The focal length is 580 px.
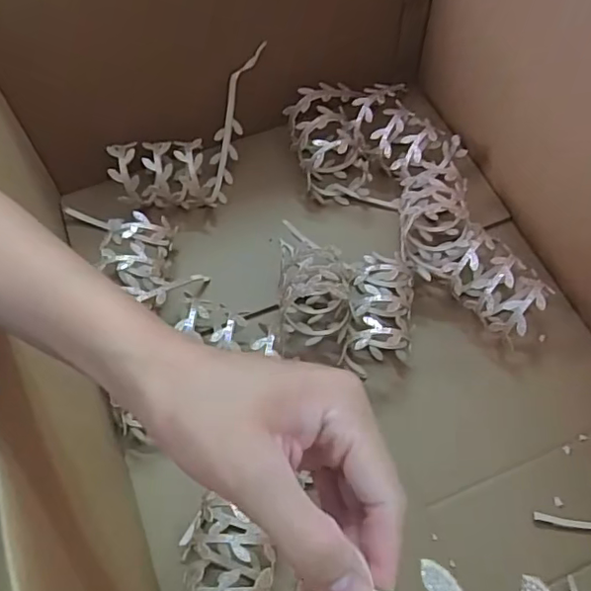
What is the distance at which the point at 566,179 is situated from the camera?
666 mm

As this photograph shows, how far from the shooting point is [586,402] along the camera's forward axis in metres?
0.579

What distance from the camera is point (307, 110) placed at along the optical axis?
2.285 feet

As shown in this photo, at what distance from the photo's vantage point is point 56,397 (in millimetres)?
399

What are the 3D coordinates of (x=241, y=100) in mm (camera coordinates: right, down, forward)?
(-94, -341, 1007)

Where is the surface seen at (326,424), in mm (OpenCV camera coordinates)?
(11, 44, 196)

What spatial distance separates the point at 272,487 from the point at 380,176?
1.857 feet

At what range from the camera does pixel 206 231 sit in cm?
68.8

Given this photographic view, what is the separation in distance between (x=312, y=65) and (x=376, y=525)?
32.90 inches

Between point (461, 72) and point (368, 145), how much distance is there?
155 millimetres

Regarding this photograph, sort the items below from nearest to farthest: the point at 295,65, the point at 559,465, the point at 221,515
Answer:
the point at 221,515 < the point at 559,465 < the point at 295,65

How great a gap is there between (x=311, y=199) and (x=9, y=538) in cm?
52.2

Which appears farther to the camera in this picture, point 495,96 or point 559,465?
point 495,96

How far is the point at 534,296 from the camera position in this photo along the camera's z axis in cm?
57.4

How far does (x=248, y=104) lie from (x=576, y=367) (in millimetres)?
666

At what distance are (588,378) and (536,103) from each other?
32.0cm

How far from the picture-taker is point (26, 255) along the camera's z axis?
24.6 cm

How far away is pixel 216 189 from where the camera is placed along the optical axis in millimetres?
721

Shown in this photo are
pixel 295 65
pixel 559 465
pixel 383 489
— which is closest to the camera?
pixel 383 489

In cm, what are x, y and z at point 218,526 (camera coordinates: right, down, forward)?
(-6.4, 19.3, 48.1)

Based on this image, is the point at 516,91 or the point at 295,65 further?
the point at 295,65

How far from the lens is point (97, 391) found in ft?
1.703
